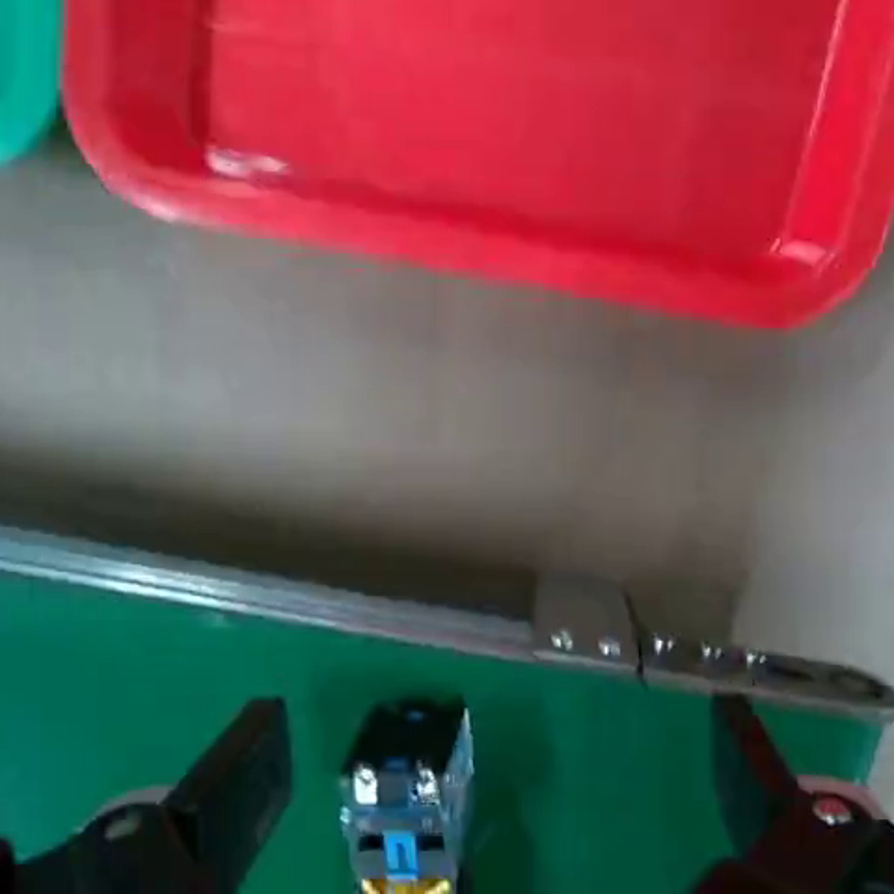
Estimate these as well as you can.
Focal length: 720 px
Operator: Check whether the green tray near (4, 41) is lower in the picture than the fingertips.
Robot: no
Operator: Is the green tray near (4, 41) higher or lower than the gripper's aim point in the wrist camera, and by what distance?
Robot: up 183 mm
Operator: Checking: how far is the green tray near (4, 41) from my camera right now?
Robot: 248 mm
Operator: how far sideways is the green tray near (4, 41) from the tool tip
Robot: left 178 mm
